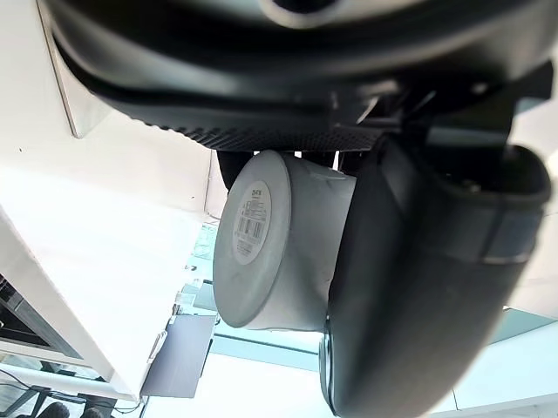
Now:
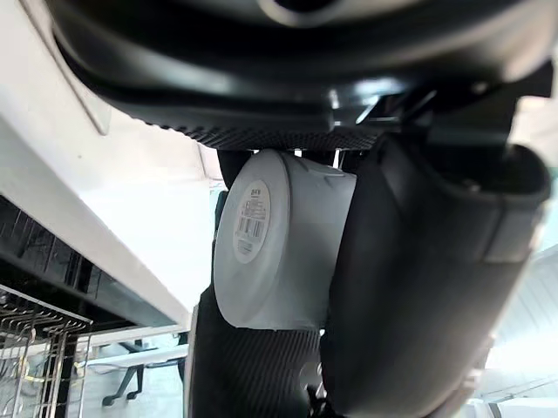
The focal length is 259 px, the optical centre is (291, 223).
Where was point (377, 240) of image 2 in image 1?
on the gripper
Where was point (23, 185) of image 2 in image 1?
out of view
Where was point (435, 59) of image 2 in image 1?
on the gripper
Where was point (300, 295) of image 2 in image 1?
moved
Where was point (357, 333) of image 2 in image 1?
on the gripper
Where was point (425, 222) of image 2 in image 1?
on the gripper
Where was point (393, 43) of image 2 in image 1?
on the gripper
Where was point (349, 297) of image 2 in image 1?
on the gripper
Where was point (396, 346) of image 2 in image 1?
on the gripper
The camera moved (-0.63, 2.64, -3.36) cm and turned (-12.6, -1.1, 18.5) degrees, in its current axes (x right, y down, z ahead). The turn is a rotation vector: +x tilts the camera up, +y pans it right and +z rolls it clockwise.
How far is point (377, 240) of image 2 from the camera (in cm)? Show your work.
In image 1: it moves with the camera, so can't triangulate
Estimated depth ~ 5.3 cm
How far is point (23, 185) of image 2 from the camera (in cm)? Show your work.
In image 1: out of view, so can't triangulate
Estimated depth ~ 14.6 cm
